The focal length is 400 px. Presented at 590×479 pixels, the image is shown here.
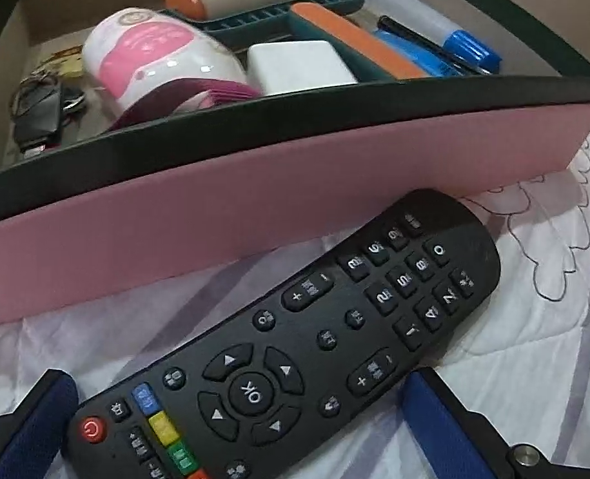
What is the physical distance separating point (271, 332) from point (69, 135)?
12.5cm

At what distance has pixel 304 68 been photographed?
151 millimetres

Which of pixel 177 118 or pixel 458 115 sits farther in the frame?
pixel 458 115

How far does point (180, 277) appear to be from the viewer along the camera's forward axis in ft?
0.39

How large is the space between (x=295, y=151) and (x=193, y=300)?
54 mm

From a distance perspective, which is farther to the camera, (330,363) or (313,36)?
(313,36)

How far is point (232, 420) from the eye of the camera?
0.09 metres

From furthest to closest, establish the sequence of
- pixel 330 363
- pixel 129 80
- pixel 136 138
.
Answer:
pixel 129 80, pixel 330 363, pixel 136 138

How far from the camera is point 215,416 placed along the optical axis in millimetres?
89

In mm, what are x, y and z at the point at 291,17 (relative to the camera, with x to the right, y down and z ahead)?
(2, -115, 184)

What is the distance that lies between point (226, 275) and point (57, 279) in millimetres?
52

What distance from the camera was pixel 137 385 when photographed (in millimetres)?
91

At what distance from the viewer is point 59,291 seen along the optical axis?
102 millimetres

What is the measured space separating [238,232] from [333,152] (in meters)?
0.04

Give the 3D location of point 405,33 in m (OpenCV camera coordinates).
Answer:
(0.064, -0.112, 0.192)

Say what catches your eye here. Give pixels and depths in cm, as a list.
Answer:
- remote (285,369): 9.7 cm
- pink box (247,194): 10.4 cm

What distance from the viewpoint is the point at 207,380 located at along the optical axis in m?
0.09

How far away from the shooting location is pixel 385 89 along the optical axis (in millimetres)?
96
